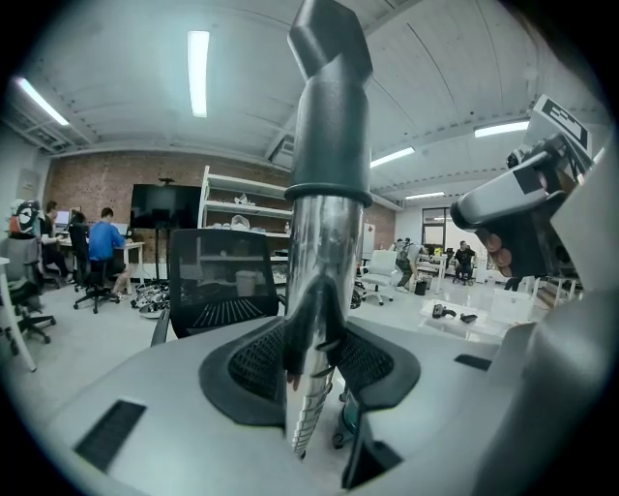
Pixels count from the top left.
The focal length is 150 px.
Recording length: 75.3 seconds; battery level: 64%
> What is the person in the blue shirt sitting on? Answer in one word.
Chair
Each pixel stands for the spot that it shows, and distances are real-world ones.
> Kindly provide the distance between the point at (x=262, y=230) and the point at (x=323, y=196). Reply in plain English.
Taking depth into account, the point at (x=262, y=230) and the point at (x=323, y=196) are 268 cm apart.
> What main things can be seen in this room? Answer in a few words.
Chairs, desks, shelves, a dark screen, people, ceiling lights, a black and chrome post
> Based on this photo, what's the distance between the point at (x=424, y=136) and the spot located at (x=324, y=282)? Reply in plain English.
The spot located at (x=324, y=282) lies at a distance from the point at (x=424, y=136) of about 357 cm.
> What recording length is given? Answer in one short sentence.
The recording length is 75.3 seconds.
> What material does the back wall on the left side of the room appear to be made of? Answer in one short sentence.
It appears to be made of brick.
